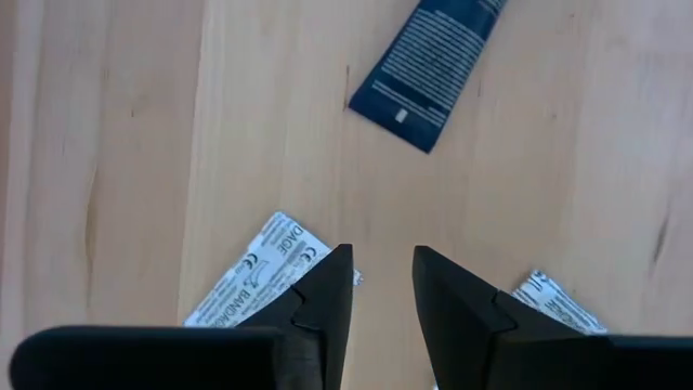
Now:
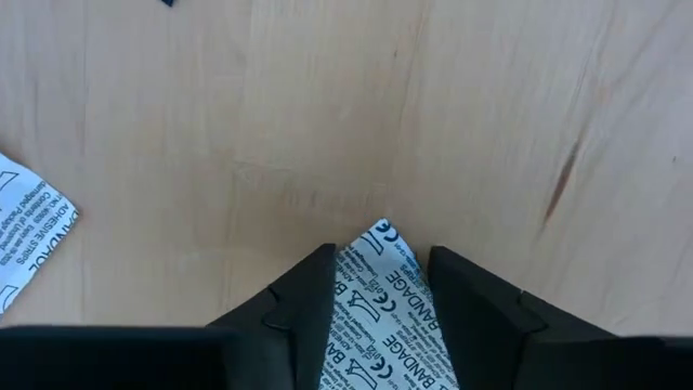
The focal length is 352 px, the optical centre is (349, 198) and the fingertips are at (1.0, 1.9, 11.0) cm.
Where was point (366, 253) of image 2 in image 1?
[530, 291]
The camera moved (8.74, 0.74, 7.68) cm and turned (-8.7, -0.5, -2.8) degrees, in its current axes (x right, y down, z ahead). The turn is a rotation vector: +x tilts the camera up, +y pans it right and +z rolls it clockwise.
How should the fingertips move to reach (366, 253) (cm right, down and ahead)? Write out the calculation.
Same point in image 1: (530, 291)
Lens distortion: small
Without the rotation = (530, 291) rotated by (8.7, 0.5, 2.8) degrees = (525, 244)
Shift in x = 525 - 366 = 159 px
Pixels from centre = 525 - 349 = 176 px
Depth = (focal length * move right - pixels from centre * move ahead) / shift = (352 * 8.74 - 176 * 7.68) / 159 = (3076.48 - 1351.68) / 159 = 1724.8 / 159 = 10.8 cm
Right of the camera = (x - centre x) * depth / focal length = (366 - 349) * 10.8 / 352 = 0.5 cm
Down from the camera = (y - centre y) * depth / focal length = (253 - 198) * 10.8 / 352 = 1.7 cm
From the fingertips = (right, down, depth) - fingertips = (0.5, 1.7, 10.8) - (1.0, 1.9, 11.0) = (-0.5, -0.2, -0.2) cm
Between the fingers? yes
